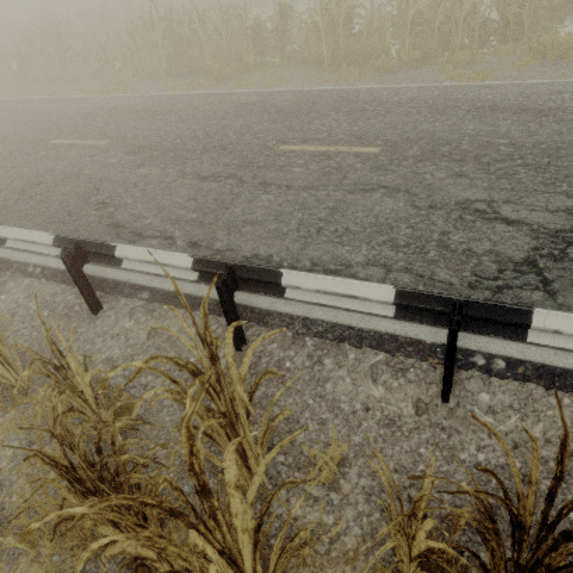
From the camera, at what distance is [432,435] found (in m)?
3.59

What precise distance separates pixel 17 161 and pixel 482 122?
9.18 meters

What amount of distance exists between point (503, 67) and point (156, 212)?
8589 mm

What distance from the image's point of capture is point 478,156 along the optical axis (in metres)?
6.43

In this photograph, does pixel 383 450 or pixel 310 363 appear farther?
pixel 310 363

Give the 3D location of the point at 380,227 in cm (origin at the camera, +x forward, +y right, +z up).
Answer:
(549, 115, 73)

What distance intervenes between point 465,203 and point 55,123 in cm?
1037

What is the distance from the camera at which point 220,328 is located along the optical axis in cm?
484

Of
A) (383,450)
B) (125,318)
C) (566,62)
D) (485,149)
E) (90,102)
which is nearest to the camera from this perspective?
(383,450)

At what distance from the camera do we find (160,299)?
5324mm

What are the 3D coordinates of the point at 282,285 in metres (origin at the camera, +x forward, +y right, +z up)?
(4.05, -0.04, 0.02)

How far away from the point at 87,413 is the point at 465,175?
536 cm

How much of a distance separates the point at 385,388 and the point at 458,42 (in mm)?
10969

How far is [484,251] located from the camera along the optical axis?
15.9 ft

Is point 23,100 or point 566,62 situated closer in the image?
point 566,62

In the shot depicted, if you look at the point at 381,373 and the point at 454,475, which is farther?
the point at 381,373

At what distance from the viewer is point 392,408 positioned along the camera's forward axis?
3808 millimetres

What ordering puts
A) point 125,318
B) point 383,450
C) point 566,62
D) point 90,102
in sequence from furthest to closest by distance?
point 90,102
point 566,62
point 125,318
point 383,450

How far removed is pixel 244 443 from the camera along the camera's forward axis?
313 cm

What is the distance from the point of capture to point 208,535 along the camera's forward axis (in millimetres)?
2038

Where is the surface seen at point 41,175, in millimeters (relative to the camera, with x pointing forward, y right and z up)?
(8576, -4743, 2150)

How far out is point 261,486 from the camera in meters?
3.47

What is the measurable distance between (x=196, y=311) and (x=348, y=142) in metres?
4.19
